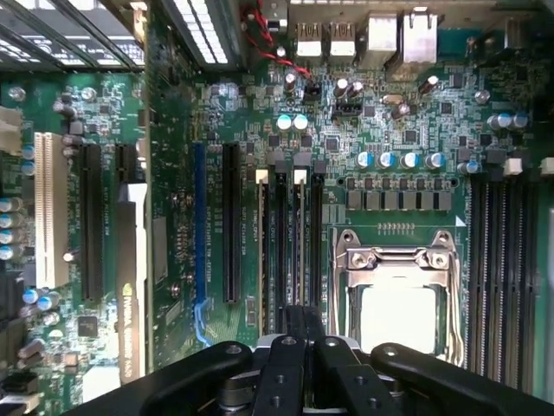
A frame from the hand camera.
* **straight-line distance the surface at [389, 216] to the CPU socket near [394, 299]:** 4.8 centimeters
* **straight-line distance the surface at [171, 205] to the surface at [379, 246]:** 11.9 centimeters
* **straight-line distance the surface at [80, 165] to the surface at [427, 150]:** 19.9 centimeters
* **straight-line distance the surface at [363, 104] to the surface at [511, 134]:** 9.0 centimeters
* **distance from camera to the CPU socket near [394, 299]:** 19.4 centimeters
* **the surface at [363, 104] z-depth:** 19.5 centimeters
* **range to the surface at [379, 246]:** 19.8 centimeters
